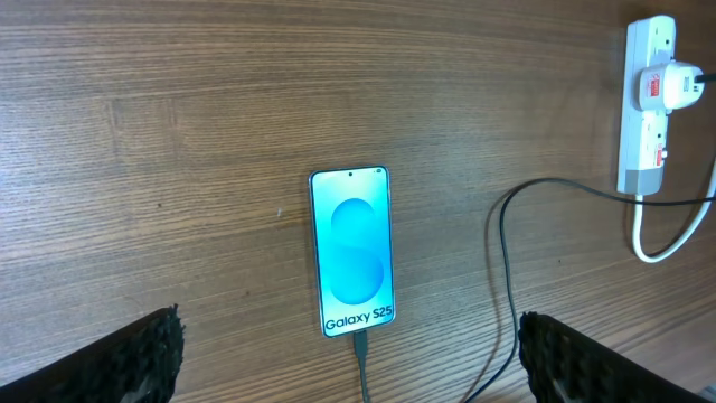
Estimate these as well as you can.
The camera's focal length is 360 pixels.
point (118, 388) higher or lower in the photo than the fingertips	lower
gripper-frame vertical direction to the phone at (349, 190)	down
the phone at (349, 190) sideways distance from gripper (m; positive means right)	-0.007
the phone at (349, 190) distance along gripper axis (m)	0.207
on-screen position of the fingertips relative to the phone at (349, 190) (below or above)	below
